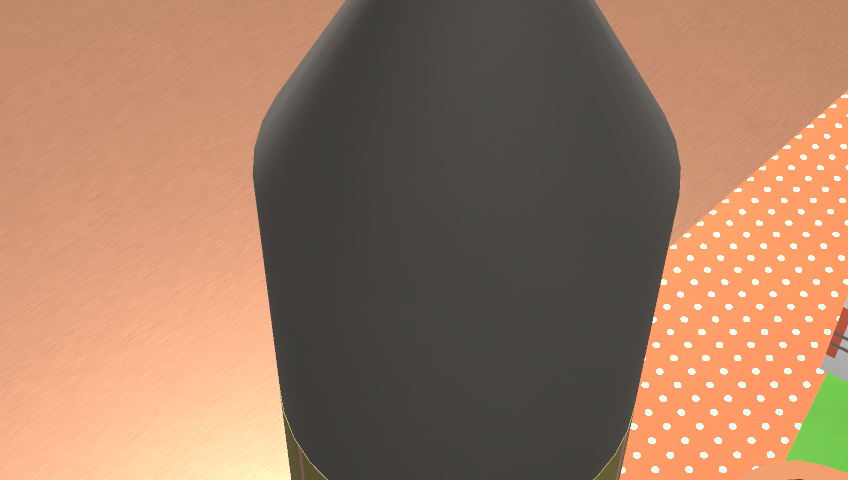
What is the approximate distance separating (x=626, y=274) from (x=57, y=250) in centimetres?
117.0

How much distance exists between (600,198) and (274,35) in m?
1.330

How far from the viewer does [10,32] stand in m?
1.577

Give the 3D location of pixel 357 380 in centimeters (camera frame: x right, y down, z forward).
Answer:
(-1.4, 2.9, 30.2)

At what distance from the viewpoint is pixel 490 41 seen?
25.6 centimetres

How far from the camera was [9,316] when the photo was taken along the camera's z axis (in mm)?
1342

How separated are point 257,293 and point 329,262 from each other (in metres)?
1.088

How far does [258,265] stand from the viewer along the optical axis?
54.36 inches

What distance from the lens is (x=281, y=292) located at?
1.001 feet

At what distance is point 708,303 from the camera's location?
57.2cm

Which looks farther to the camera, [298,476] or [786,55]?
[786,55]

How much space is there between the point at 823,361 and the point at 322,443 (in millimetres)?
273

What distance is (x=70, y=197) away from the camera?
143.2 centimetres

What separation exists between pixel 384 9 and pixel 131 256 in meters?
1.157

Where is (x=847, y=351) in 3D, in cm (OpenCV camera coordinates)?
(15.3, 4.0, 53.6)

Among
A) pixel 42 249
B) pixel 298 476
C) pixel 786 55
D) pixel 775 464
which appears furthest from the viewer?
pixel 786 55

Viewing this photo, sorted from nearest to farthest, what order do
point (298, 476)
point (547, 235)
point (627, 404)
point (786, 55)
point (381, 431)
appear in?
point (547, 235), point (381, 431), point (627, 404), point (298, 476), point (786, 55)

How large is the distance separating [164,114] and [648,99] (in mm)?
1249

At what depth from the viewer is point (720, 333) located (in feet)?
1.848

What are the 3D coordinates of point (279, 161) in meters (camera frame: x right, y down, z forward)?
(-0.028, -0.015, 0.291)

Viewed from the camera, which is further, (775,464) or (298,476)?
(775,464)

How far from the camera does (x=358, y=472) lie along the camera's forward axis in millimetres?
331
